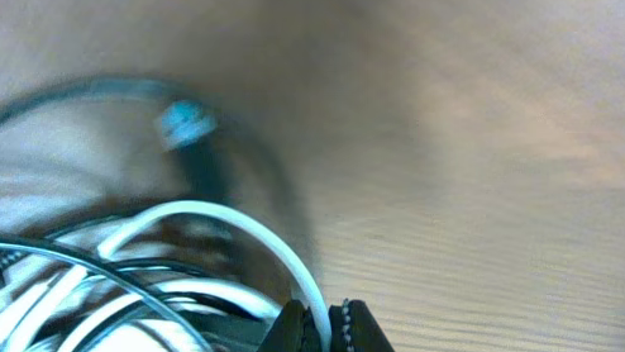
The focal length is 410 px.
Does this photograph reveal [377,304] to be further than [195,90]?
Yes

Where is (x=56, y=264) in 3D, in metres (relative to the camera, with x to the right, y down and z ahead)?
(-0.087, 0.030, 0.141)

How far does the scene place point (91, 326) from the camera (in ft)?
0.468

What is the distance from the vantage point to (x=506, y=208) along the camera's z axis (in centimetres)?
21.4

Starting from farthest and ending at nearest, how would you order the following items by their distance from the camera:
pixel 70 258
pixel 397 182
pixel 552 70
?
pixel 552 70 → pixel 397 182 → pixel 70 258

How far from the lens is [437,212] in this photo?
199mm

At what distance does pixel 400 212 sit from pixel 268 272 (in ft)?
0.220

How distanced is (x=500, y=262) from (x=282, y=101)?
0.145 m

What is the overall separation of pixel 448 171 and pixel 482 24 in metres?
0.074

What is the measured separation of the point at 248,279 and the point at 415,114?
104 mm

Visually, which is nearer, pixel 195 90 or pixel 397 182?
pixel 195 90

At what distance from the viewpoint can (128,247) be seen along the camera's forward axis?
0.149 metres

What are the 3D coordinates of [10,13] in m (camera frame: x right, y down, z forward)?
(-0.096, -0.052, 0.134)

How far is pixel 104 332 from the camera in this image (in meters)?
0.144

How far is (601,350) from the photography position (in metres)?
0.252

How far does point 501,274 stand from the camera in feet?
0.711

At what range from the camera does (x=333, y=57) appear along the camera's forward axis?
6.81 inches

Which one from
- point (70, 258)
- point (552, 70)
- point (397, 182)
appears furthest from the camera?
point (552, 70)

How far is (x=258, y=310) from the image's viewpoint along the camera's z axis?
15.9 cm

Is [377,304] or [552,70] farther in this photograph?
[552,70]

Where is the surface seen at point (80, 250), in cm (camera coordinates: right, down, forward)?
(-7.9, 2.5, 14.2)

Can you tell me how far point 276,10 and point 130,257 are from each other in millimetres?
108

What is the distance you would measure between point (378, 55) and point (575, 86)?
126mm
